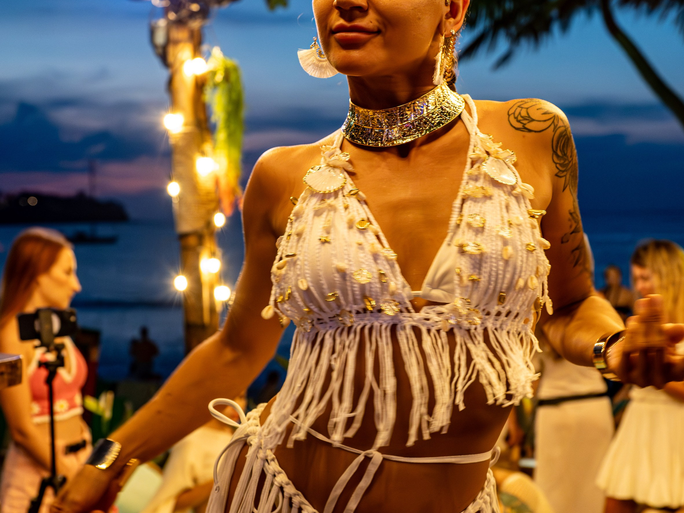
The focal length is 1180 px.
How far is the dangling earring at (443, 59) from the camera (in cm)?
132.0
